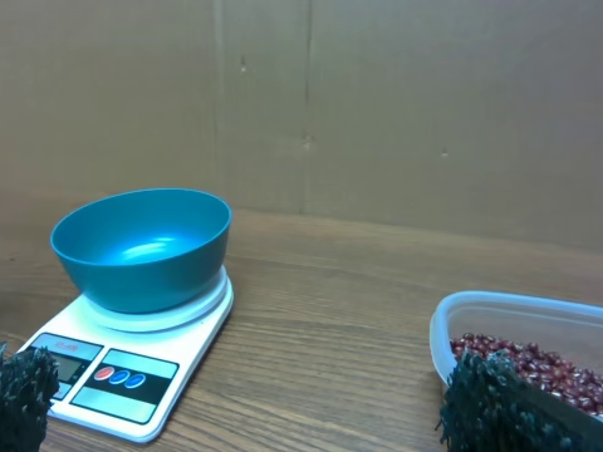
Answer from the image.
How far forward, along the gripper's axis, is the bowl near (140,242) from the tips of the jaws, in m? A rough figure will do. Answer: 0.34m.
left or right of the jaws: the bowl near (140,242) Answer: Left.
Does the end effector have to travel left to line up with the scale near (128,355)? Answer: Yep.
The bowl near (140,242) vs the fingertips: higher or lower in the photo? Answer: Higher.
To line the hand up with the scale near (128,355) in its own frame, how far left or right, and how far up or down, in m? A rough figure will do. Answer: 0.11m to the left, then 0.17m down.
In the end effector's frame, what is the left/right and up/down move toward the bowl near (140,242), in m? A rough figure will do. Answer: 0.13m to the left, then 0.14m down.
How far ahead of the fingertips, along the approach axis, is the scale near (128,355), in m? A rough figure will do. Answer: 0.19m.
